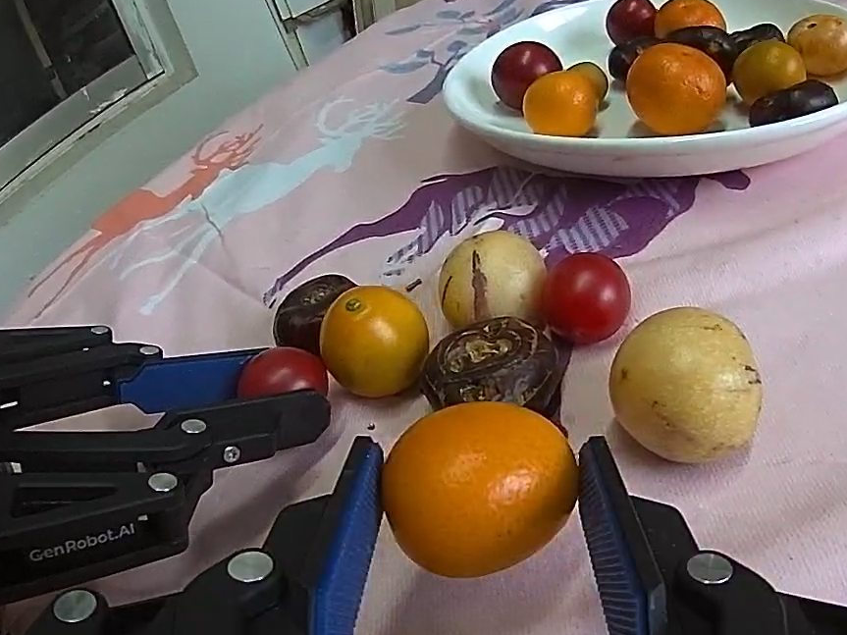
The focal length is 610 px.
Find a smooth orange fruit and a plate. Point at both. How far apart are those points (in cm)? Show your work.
Smooth orange fruit: pixel (476, 480), depth ≈ 10.8 cm
Plate: pixel (623, 147), depth ≈ 22.2 cm
Offset in the image plane ≈ 10.7 cm
Depth offset = 22.2 - 10.8 = 11.4 cm
Total distance = sqrt(offset in the image plane^2 + depth offset^2) = sqrt(10.7^2 + 11.4^2) = 15.6 cm
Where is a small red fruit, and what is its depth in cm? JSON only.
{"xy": [525, 59], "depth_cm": 31.4}
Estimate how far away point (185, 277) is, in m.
0.313
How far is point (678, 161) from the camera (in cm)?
22.4
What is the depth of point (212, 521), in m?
0.178
